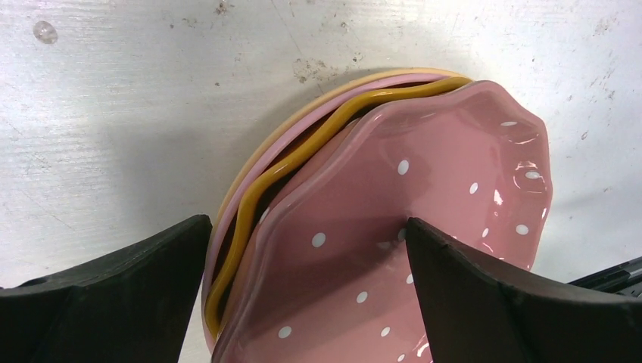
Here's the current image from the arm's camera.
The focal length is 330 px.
1. Next, the distance between the surface at (205, 216) and the surface at (76, 340). Measure in inches. Tell me briefly.
It's about 3.0 in.
2. Straight-line distance, the surface at (423, 283) to the surface at (373, 193)? Measure in inches. Tell me briefly.
Around 1.5 in.
3. From the camera's point of view, is the surface at (132, 288) or the surface at (205, 216) farther away? Tell me briefly.
I think the surface at (205, 216).
4. I'm wondering how far the surface at (388, 255) is from the surface at (132, 288). Measure in inches. Tell me briefly.
Roughly 4.1 in.
5. Which of the surface at (423, 283) and the surface at (76, 340) is at the front, depth-wise? Tell me briefly.
Going with the surface at (76, 340).
